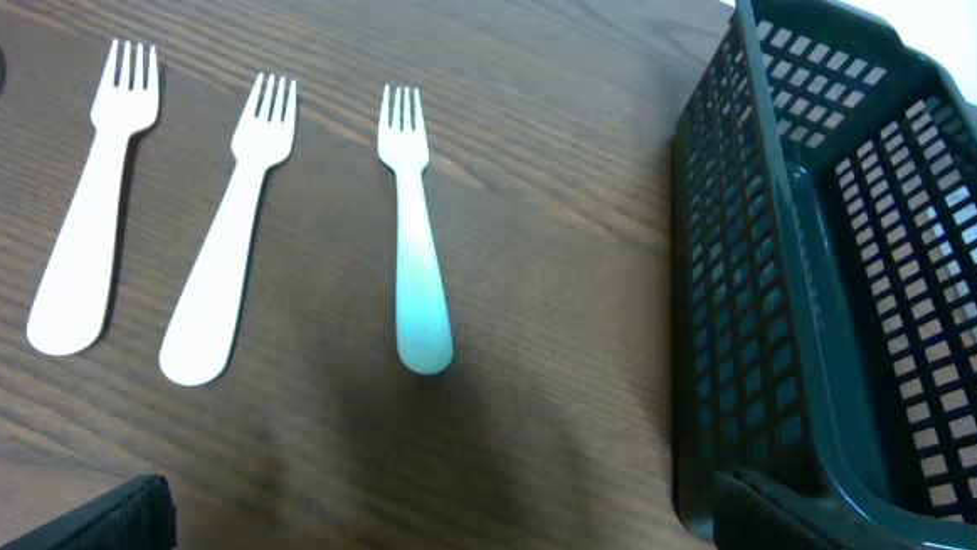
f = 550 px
Question: Suppose the planner flips the frame vertically. Which side, right or left, holds the black basket at <829, 162>?
Answer: Right.

Question: Which way should the black basket at <829, 162> slide to get farther from the centre of the photo, left or right?
Answer: Right.

